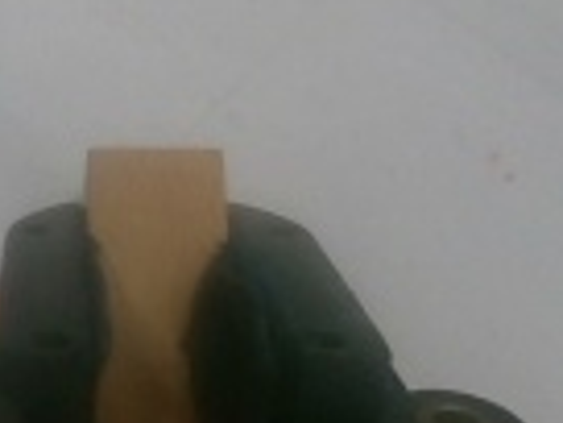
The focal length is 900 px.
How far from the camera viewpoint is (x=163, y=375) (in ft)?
0.32

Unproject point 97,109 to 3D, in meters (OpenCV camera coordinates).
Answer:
(-0.044, -0.025, 0.214)

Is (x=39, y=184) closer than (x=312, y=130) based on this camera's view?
Yes

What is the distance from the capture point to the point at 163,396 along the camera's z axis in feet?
0.32

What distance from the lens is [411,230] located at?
0.23 m

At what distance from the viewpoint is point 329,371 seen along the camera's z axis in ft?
0.27

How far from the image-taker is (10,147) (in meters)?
0.20

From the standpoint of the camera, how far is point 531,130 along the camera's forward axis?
25.3 centimetres

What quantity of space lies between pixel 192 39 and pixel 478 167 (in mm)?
78

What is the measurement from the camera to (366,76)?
245mm

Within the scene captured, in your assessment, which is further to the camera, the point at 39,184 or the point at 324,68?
the point at 324,68

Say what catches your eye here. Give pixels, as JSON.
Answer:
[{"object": "wooden stamp", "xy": [155, 292]}]

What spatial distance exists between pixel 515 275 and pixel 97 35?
0.382ft

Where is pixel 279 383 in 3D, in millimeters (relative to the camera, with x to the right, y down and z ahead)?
(0, 16, 84)

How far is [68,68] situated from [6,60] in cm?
1.5

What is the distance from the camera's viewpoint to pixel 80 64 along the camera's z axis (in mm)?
219

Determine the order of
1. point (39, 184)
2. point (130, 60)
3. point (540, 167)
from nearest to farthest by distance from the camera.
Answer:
point (39, 184), point (130, 60), point (540, 167)

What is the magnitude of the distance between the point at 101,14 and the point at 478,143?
0.332 ft
